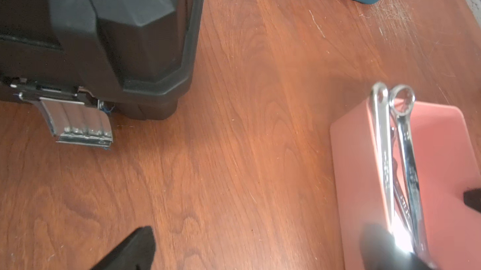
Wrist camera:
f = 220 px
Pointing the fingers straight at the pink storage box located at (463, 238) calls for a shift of 24.3 cm to the right and 16.7 cm down.
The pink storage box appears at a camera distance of 26.5 cm.
